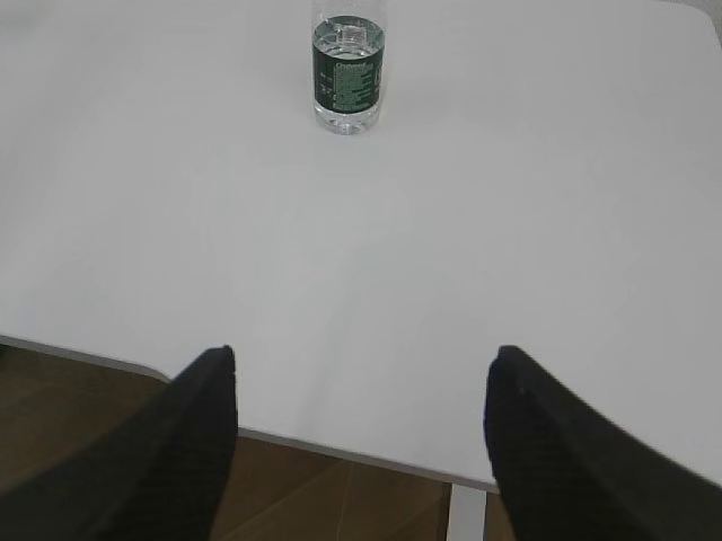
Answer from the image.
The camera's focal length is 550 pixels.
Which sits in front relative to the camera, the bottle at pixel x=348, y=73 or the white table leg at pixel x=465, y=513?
The bottle.

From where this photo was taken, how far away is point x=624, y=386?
0.368 meters.

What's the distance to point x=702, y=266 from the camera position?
0.431 meters.

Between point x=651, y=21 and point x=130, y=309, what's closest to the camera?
Point x=130, y=309.

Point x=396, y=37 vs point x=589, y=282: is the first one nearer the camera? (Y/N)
N.

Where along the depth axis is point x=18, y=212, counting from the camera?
0.420 meters.

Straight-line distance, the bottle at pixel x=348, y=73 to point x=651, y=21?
0.409 meters.

